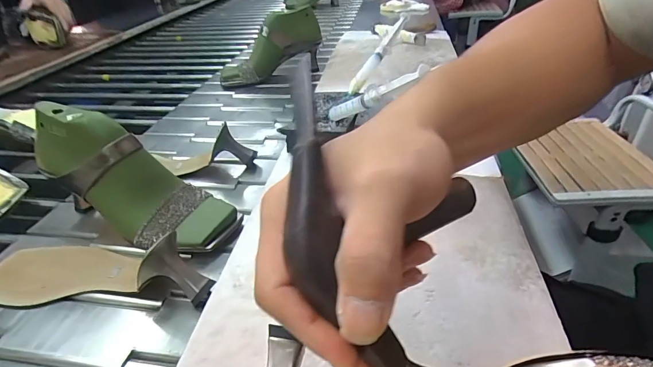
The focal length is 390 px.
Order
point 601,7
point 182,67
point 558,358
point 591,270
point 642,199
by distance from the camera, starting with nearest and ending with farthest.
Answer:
point 558,358 < point 601,7 < point 642,199 < point 591,270 < point 182,67

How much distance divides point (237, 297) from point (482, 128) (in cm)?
21.0

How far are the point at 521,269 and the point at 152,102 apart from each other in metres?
0.770

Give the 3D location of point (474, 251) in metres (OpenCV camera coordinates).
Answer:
(0.121, 0.056, 0.318)

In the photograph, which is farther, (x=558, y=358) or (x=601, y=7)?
(x=601, y=7)

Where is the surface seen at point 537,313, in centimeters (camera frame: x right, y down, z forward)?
(14.8, 9.1, 27.1)

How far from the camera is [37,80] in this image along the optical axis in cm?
93.1

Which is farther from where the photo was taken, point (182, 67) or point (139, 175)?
point (182, 67)

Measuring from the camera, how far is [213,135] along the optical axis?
659mm

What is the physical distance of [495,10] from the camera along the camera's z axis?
217.5 centimetres

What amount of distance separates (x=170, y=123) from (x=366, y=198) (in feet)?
2.091

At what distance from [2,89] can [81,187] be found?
2.135 feet

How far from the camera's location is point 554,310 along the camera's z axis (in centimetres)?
27.5

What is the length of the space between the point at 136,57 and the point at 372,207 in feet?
3.911

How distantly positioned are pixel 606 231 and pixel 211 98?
35.33 inches

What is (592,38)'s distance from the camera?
0.294m

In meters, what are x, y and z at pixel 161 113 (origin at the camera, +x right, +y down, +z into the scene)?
(-0.332, -0.141, 0.778)

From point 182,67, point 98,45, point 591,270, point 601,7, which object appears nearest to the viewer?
point 601,7

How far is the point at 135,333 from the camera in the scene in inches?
13.19

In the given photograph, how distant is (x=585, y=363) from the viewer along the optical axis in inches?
6.25

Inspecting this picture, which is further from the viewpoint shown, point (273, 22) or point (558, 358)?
point (273, 22)

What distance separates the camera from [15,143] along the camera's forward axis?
2.024ft

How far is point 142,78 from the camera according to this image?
990 mm
